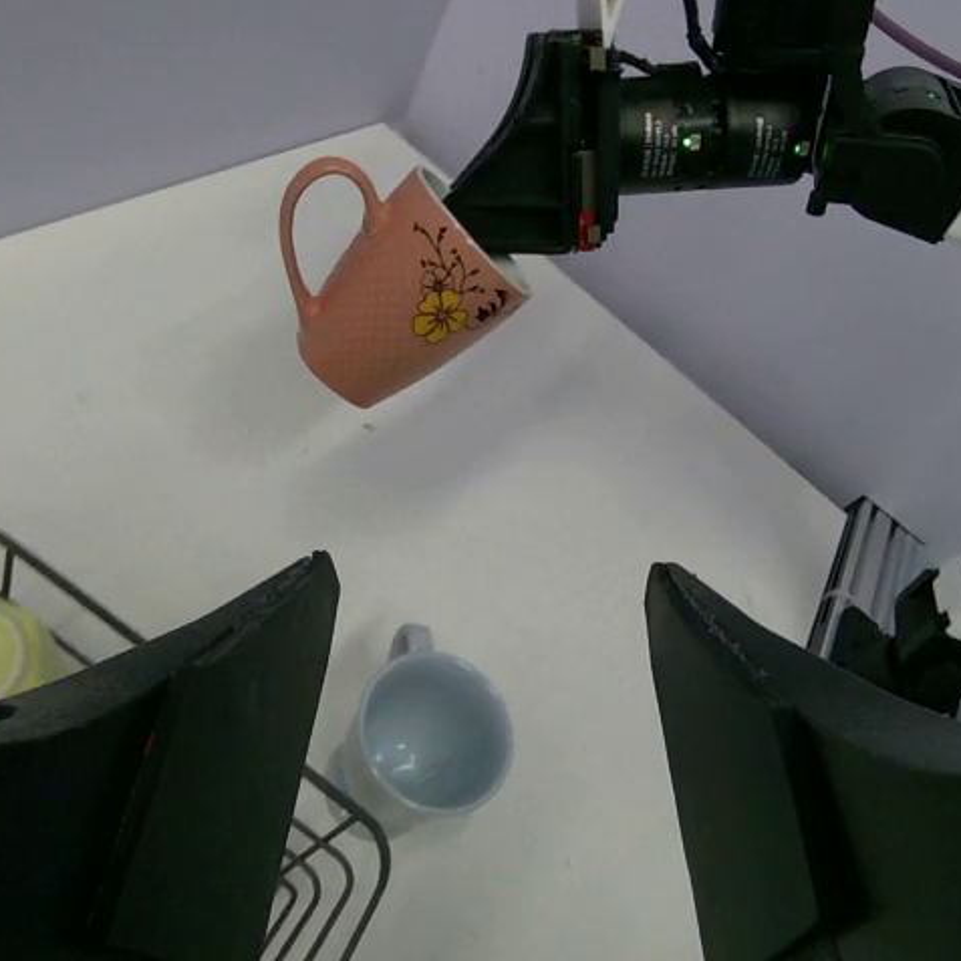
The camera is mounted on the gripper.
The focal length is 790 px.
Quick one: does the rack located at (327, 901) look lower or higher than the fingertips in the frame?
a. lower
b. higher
a.
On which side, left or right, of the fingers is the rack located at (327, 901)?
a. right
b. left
b.
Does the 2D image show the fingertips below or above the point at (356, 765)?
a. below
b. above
b.
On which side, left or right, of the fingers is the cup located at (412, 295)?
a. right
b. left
b.
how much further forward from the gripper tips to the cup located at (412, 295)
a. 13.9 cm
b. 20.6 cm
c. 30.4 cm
b.
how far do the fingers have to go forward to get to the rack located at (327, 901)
1.2 cm
